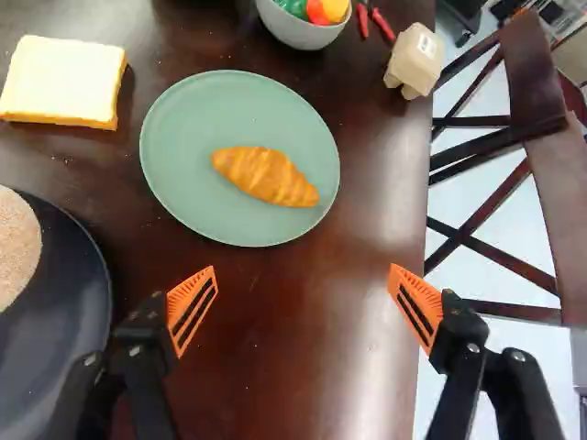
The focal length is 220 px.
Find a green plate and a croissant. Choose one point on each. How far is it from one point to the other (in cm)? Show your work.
Green plate: at (183, 189), depth ≈ 25.8 cm
Croissant: at (266, 175), depth ≈ 26.3 cm
Offset across the image ≈ 9.8 cm
Depth offset = 26.3 − 25.8 = 0.5 cm
Distance = √(offset across the image² + depth offset²) = √(9.8² + 0.5²) = 9.8 cm
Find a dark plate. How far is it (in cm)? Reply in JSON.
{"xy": [68, 302], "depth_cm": 20.3}
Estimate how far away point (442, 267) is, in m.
1.349
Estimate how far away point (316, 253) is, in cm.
30.5
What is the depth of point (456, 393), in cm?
8.6
